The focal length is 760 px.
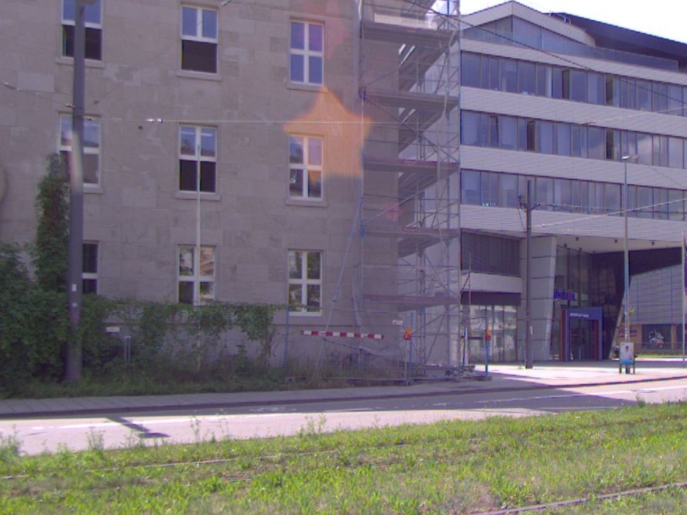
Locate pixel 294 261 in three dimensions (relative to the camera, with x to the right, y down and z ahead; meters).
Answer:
(-1.83, 0.17, 30.09)

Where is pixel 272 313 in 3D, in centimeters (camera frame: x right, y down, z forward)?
(-212, 166, 2365)

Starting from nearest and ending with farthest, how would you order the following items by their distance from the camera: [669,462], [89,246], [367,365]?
[669,462], [367,365], [89,246]

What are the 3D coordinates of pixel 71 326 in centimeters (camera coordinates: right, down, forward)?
(-604, 152, 1793)

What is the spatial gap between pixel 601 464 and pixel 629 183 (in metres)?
48.2

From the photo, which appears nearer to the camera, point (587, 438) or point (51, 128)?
point (587, 438)

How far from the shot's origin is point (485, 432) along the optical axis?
11195 mm

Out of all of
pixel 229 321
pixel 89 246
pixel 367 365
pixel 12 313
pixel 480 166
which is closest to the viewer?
pixel 12 313

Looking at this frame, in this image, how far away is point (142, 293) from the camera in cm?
2307

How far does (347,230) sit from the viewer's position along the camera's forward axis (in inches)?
965

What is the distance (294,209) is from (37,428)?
1277cm

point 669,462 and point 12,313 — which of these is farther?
point 12,313

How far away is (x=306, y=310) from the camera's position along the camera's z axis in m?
24.2

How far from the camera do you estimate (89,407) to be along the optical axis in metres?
15.2

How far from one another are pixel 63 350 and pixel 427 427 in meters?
9.97

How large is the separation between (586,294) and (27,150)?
47.1m

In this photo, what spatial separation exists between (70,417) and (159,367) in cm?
503

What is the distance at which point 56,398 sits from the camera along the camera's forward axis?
1661 cm

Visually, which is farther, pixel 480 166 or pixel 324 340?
pixel 480 166

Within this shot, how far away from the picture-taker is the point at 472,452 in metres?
8.69

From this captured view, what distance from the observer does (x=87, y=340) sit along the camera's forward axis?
1837 centimetres

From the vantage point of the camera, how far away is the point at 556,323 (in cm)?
5567

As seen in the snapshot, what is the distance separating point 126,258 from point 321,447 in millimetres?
14616
